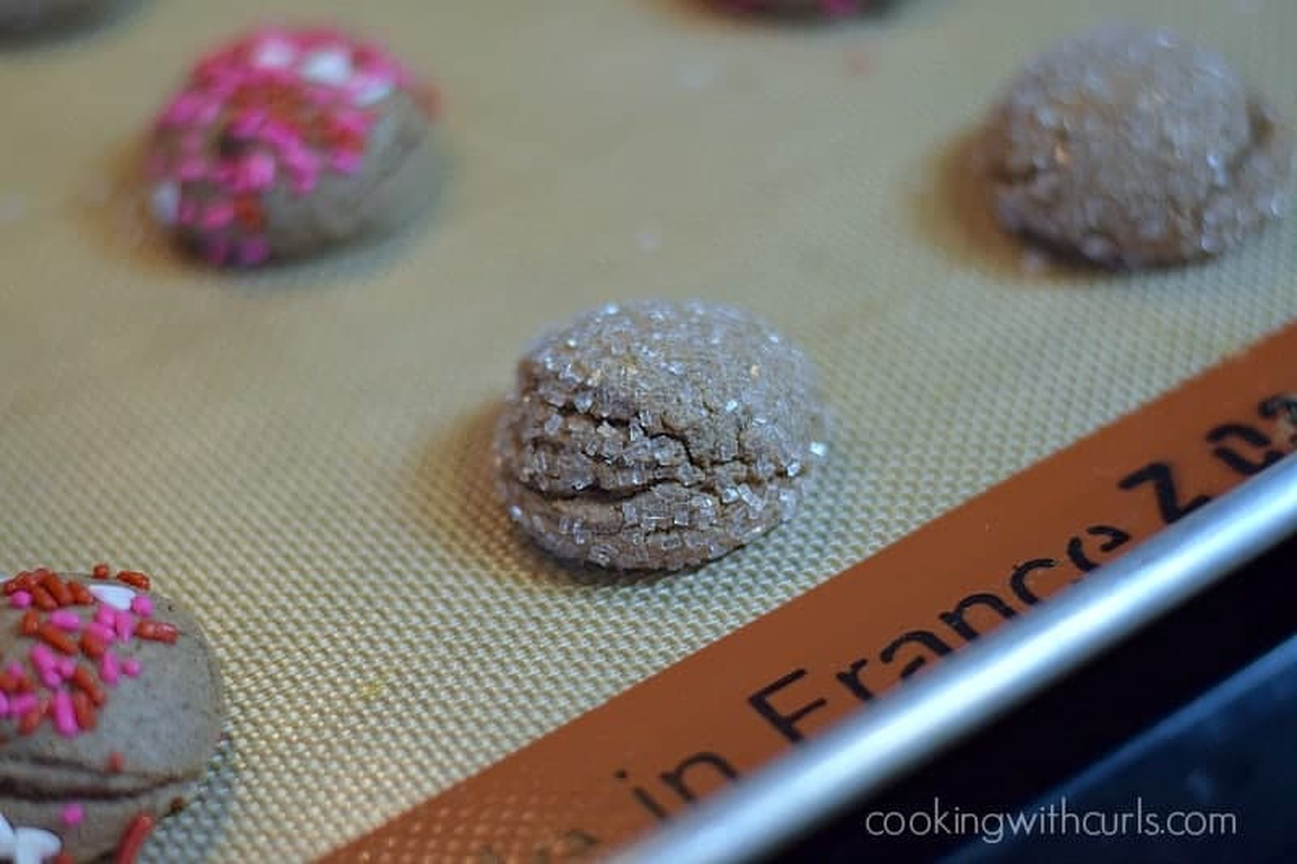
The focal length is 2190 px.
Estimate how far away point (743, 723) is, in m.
0.23
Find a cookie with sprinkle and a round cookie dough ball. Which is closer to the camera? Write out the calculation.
Cookie with sprinkle: at (292, 148), depth ≈ 28.5 cm
Round cookie dough ball: at (657, 433), depth ≈ 24.0 cm
Depths: 24.0 < 28.5
Closer: round cookie dough ball
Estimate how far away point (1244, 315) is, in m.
0.27
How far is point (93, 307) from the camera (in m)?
0.29
